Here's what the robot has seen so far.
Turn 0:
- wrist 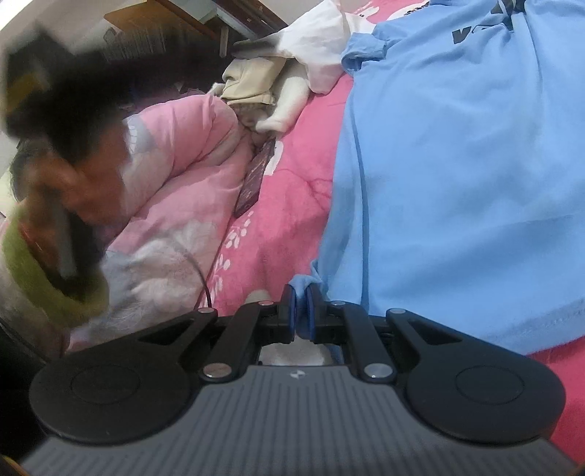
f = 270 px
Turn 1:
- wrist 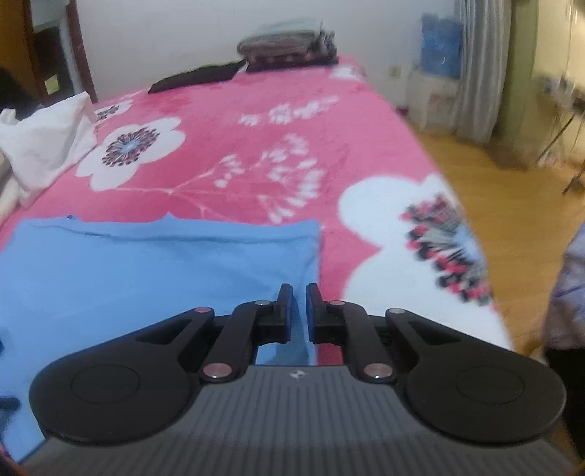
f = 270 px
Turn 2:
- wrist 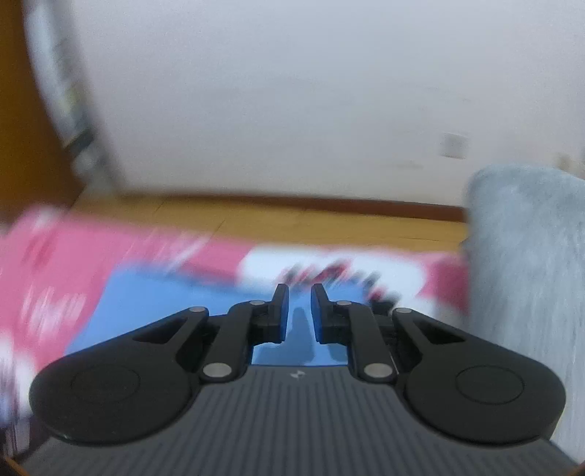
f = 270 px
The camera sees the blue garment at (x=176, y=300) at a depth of 24.1 cm.
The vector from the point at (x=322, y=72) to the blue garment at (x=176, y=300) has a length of 96.4 cm.
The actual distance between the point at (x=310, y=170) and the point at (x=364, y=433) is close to 123.3 cm.
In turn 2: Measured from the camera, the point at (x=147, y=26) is 85.2 cm away.
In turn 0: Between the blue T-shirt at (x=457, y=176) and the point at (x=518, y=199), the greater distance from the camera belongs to the blue T-shirt at (x=457, y=176).
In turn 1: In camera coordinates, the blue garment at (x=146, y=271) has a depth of 17.9 cm.
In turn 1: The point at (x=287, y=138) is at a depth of 34.5 cm.
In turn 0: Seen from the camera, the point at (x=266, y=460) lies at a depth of 3.4 cm.
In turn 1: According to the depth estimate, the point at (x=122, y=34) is 117.3 cm from the camera.
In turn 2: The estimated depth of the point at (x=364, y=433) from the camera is 3.9 cm.
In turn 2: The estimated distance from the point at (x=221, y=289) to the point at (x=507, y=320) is 23.2 cm.
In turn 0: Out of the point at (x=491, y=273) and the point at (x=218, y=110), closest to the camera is the point at (x=491, y=273).
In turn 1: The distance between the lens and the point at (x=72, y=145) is 41.3 cm.
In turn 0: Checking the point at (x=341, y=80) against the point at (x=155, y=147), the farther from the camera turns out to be the point at (x=341, y=80).
